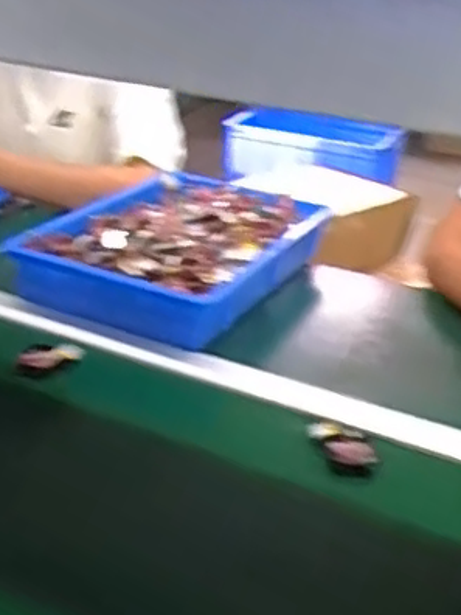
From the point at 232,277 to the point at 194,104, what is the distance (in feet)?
6.25

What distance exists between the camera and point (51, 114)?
1.25 meters

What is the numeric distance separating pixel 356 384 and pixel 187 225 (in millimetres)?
246

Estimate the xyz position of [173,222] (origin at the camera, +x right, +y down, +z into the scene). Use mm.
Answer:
(-63, -92, 963)

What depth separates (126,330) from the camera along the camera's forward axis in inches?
35.22

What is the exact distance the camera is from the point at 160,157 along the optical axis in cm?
121.3

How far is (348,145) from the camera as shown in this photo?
9.535 ft

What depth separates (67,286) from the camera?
0.86m

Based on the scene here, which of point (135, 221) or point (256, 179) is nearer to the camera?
point (135, 221)

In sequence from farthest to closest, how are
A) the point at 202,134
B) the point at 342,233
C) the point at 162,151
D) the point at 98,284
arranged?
the point at 202,134, the point at 342,233, the point at 162,151, the point at 98,284

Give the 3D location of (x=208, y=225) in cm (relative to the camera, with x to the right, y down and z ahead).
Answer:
(-2.5, -9.2, 99.3)

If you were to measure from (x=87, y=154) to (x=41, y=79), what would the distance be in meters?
0.12

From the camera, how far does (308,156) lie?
9.480 ft

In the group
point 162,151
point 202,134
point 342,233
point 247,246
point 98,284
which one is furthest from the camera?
point 202,134

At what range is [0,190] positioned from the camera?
108.6 cm

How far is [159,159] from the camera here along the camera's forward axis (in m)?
1.21

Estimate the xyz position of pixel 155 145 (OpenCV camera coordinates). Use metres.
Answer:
(-0.102, -0.223, 1.210)

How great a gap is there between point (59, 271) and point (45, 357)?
0.308 ft

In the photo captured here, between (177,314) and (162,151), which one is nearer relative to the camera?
(177,314)

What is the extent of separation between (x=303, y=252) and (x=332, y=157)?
1940 mm

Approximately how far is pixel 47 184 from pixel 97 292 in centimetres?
30.7

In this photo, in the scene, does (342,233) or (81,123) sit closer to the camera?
(81,123)

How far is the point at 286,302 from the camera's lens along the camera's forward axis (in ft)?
3.41
